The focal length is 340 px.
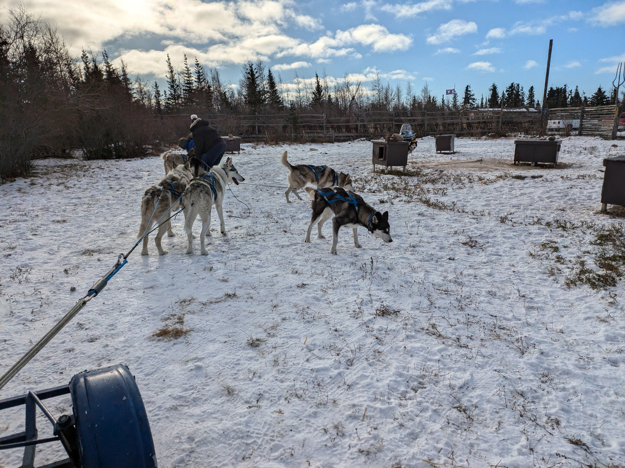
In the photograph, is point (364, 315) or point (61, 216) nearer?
point (364, 315)

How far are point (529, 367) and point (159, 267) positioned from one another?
4.61 metres

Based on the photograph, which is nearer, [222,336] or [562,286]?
[222,336]

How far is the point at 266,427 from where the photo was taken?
2.32 metres

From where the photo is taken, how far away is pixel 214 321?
3562 millimetres

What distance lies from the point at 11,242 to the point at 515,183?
11969 mm

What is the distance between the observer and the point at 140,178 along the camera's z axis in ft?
40.6

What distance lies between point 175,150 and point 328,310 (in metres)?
18.4

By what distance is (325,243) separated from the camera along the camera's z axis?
6027 millimetres

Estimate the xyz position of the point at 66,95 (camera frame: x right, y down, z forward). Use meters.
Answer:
(-10.21, -5.75, 13.95)

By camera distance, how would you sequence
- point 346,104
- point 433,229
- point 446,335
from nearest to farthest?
point 446,335 → point 433,229 → point 346,104

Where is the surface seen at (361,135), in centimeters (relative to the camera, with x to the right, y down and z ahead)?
(396, -784, 2689)

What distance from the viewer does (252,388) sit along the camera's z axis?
265 centimetres

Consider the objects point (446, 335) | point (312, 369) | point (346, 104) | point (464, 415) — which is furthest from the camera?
point (346, 104)

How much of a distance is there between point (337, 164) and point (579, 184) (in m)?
8.80

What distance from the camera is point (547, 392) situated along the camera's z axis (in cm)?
265

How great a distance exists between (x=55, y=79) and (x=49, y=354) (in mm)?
14303

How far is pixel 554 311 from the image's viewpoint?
3.85m

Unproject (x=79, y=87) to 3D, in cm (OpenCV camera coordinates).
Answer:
(-1070, -674, 1545)

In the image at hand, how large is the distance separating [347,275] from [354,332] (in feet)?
4.63

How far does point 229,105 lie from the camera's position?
104 ft

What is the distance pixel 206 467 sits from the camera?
2.04 metres
